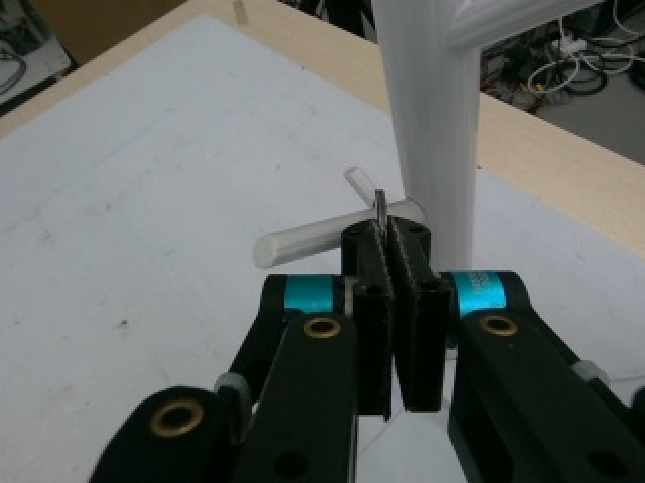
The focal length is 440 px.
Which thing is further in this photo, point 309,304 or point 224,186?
point 224,186

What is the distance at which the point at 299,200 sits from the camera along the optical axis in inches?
12.47

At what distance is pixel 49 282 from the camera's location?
1.087 feet

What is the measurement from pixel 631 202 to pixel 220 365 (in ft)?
0.888

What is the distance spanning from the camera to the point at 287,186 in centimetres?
32.7

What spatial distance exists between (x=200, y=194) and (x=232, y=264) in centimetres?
7.7

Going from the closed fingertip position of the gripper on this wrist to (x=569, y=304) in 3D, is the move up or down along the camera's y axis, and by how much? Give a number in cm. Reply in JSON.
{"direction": "down", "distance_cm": 2.7}

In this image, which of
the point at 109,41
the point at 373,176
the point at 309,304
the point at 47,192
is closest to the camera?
the point at 309,304

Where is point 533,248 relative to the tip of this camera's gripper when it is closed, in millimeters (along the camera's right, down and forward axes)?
(110, -2, 138)

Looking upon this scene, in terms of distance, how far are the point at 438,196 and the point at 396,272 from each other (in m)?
0.031

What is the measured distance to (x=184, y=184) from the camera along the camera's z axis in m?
0.356

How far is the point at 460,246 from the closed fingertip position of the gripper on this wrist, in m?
0.026

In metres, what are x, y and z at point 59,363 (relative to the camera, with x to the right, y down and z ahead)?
(-0.171, 0.079, 0.289)

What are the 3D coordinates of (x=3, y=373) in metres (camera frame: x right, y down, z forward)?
(-0.212, 0.088, 0.295)

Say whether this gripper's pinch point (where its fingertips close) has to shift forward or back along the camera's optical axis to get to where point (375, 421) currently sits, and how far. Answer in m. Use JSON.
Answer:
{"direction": "forward", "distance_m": 0.113}

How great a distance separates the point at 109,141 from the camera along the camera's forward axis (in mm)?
413

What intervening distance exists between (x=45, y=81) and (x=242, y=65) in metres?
1.614

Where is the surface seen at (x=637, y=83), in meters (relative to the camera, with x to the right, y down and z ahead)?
(0.981, -0.493, 1.321)

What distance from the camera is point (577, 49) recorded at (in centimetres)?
142.7

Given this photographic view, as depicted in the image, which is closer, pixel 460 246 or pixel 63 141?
pixel 460 246

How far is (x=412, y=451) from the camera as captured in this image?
0.701ft

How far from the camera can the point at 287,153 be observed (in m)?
0.346

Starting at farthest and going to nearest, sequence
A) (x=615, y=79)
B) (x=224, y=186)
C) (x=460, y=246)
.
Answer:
1. (x=615, y=79)
2. (x=224, y=186)
3. (x=460, y=246)

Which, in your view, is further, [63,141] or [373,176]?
[63,141]

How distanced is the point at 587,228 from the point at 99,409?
30.7cm

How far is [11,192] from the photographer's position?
1.328 ft

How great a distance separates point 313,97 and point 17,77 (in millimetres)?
1805
